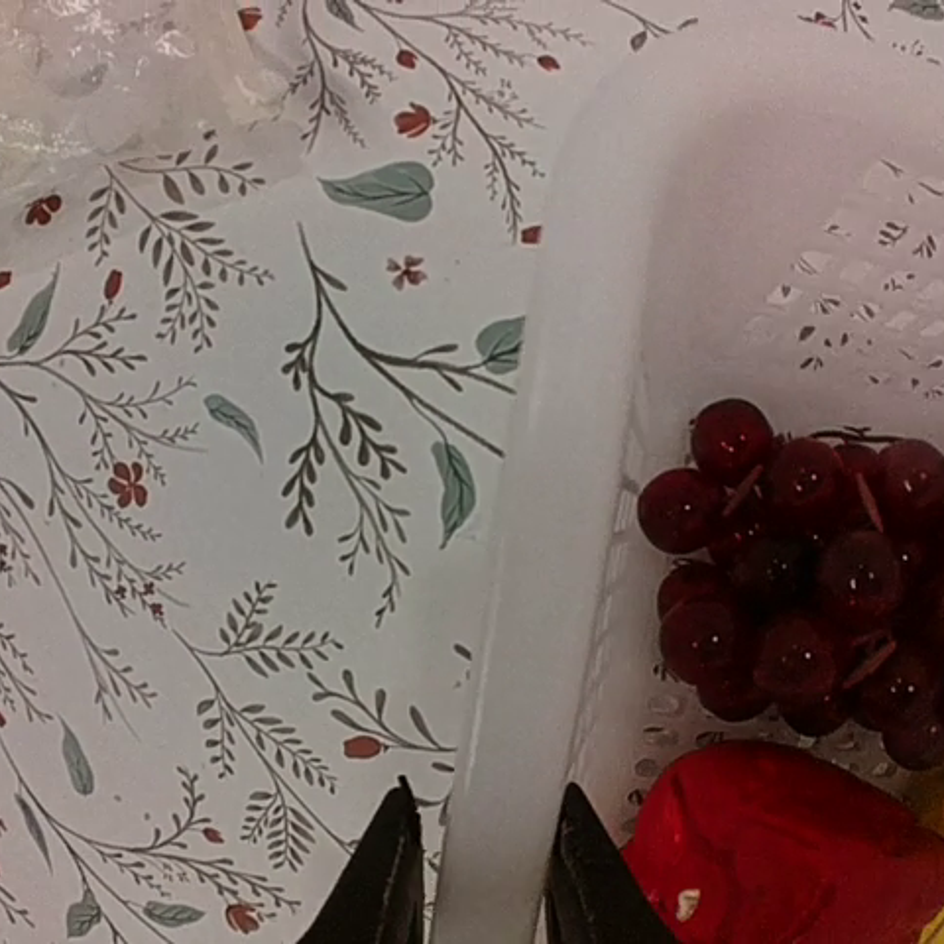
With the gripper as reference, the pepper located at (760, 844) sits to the right.
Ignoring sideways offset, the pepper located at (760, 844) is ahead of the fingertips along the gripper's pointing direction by 12 millimetres.
